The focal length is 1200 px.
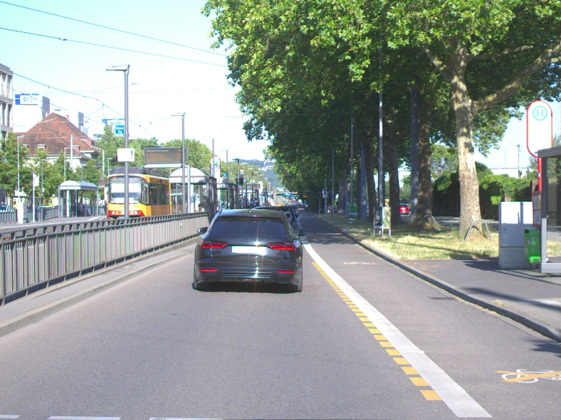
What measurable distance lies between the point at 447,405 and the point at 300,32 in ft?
92.0

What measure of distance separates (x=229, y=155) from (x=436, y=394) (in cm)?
5476

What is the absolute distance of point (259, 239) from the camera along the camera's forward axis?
63.7ft

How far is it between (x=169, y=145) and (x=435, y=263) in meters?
19.2

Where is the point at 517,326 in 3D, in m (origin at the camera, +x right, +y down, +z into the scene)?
(3.04, 1.49, 15.43)

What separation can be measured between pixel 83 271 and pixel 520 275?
8.60 metres

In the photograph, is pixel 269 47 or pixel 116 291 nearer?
pixel 116 291

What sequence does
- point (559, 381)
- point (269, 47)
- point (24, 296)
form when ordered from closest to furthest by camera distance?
1. point (559, 381)
2. point (24, 296)
3. point (269, 47)

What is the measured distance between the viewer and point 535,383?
10549 mm

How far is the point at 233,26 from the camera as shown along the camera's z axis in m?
44.6

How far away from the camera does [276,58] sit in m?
37.0

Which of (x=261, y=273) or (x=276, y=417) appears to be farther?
(x=261, y=273)

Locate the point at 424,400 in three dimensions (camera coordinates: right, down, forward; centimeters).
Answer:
(113, 148, 943)

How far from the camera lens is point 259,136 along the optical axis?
67.4 metres

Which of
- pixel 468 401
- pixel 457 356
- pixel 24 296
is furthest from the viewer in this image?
pixel 24 296

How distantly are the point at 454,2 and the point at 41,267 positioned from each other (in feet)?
55.2

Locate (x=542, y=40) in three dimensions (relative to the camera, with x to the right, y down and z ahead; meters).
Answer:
(10.17, -6.54, 46.52)

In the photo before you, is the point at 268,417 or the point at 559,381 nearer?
the point at 268,417

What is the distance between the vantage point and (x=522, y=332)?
48.5 feet

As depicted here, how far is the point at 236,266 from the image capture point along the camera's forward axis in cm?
1955

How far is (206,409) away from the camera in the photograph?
8698 mm

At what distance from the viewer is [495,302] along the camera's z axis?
18615mm

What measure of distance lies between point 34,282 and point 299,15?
1921 cm
